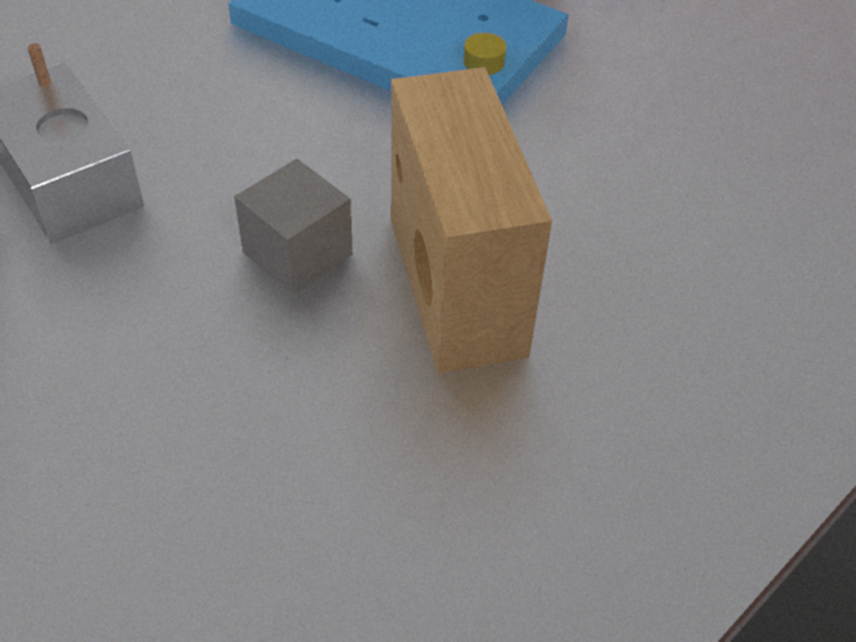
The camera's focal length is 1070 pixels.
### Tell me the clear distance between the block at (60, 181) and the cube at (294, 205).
0.072 m

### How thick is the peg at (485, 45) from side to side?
0.028 m

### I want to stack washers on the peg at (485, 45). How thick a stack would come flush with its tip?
0.014 m

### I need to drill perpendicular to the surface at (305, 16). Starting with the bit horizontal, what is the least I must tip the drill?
90°

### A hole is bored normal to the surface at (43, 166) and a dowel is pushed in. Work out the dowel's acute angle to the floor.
90°

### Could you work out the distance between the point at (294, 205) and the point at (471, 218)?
0.127 m

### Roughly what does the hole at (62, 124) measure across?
0.029 m

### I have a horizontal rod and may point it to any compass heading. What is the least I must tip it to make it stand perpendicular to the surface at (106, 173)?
0°

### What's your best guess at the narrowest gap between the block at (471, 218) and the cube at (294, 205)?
0.027 m

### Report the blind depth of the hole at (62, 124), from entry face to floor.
0.004 m

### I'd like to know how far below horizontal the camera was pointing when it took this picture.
51°

